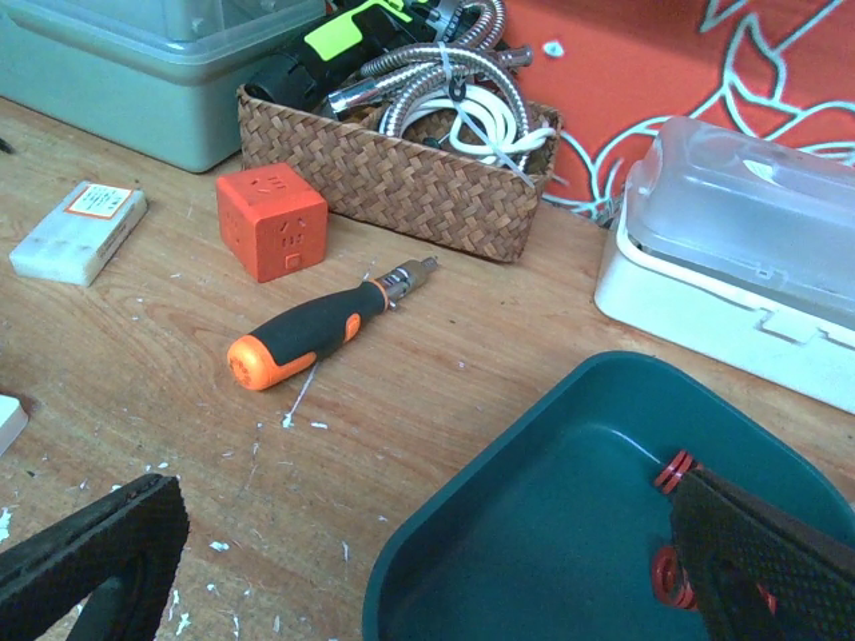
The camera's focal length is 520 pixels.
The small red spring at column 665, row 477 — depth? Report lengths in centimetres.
Roughly 30.9 cm

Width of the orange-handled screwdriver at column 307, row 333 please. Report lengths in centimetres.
Roughly 3.3 cm

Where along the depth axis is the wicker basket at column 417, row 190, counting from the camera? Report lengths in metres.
Roughly 0.419 m

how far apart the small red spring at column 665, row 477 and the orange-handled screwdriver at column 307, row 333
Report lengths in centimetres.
Roughly 23.3 cm

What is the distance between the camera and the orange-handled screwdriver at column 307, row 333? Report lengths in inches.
Roughly 12.6 in

